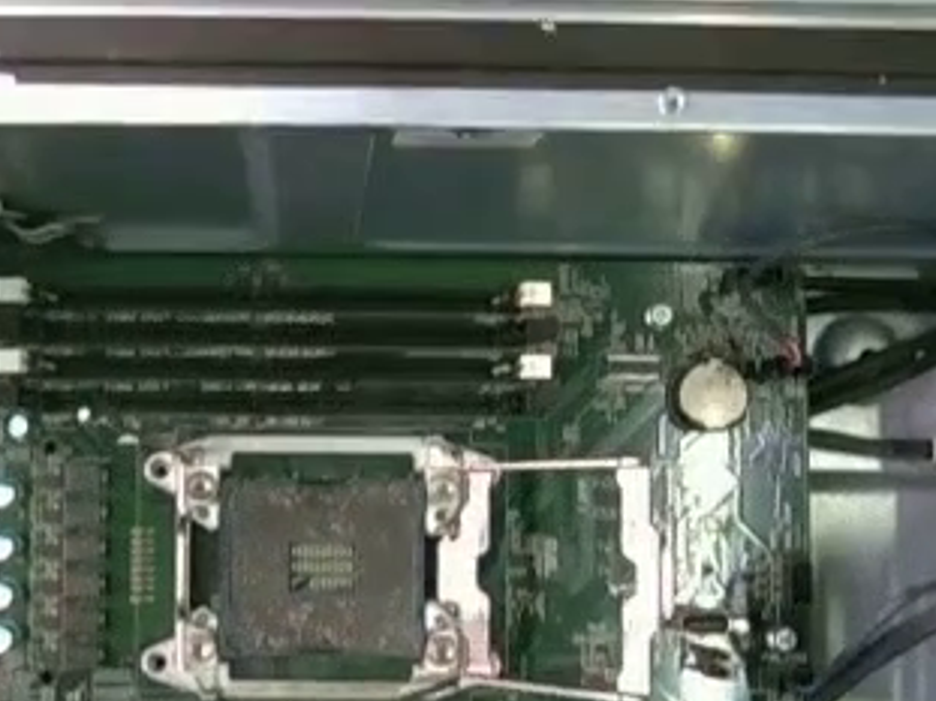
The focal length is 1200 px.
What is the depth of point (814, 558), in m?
0.362
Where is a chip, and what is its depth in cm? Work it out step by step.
Location: (326, 561)
Edge pixels: (221, 568), (425, 568)
Span in the image = 425 - 221 = 204 px
Actual span ~ 5.9 cm
Distance = focal length * actual span / span in the image = 1200 * 5.9 / 204 = 34.7 cm
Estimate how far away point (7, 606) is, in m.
0.344
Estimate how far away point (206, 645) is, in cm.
34.2
